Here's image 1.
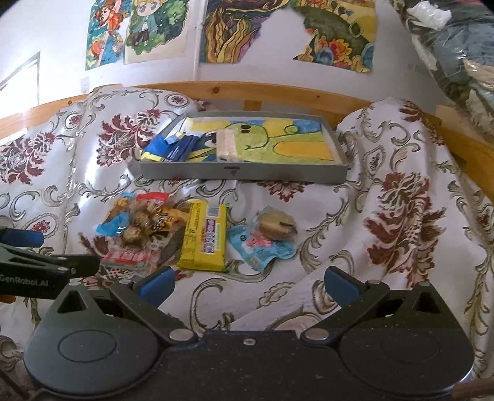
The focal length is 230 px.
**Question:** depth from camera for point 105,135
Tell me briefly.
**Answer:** Depth: 0.401 meters.

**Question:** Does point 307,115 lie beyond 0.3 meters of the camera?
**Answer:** Yes.

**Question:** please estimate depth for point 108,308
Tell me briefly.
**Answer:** 0.070 meters from the camera.

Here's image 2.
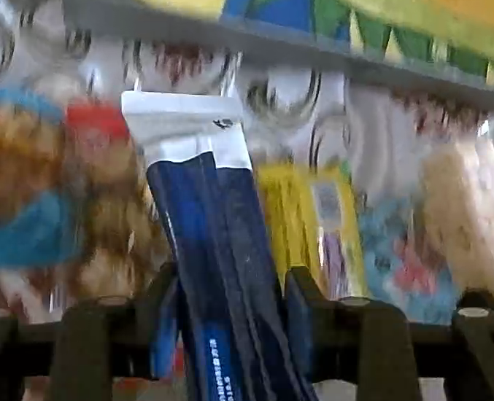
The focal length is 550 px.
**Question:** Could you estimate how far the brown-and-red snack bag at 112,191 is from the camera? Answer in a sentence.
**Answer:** The depth is 0.242 meters.

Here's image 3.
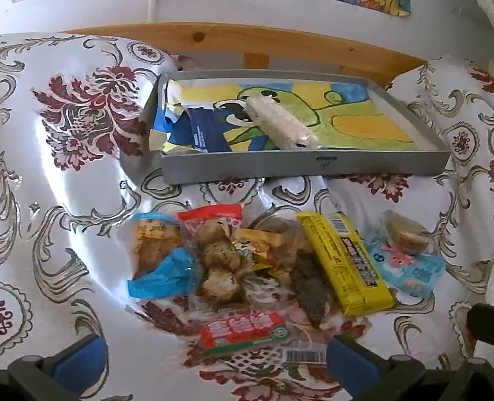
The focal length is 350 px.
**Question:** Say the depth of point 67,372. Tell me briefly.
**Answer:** Roughly 0.086 meters from the viewpoint.

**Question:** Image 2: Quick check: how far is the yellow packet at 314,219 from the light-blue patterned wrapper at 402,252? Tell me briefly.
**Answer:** 0.072 meters

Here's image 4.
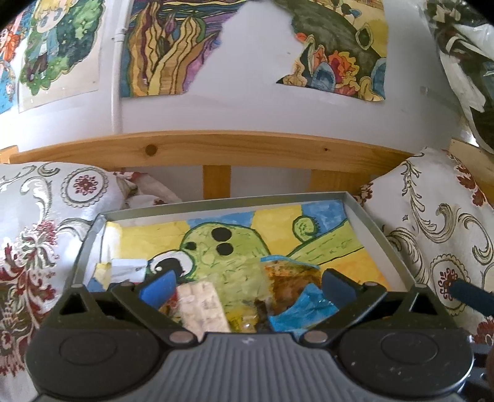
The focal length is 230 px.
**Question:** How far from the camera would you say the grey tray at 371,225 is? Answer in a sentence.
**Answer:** Its depth is about 0.264 meters.

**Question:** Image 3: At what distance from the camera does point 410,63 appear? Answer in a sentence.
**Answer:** It's roughly 0.613 meters from the lens.

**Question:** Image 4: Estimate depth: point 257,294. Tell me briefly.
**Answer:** Maybe 0.218 meters.

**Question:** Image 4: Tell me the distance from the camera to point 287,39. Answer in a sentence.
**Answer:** It's 0.321 meters away.

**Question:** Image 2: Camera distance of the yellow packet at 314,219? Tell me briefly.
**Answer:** About 0.267 meters from the camera.

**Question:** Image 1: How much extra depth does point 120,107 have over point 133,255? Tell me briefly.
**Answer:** Estimated 0.191 meters.

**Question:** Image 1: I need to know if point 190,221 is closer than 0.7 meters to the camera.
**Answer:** Yes.

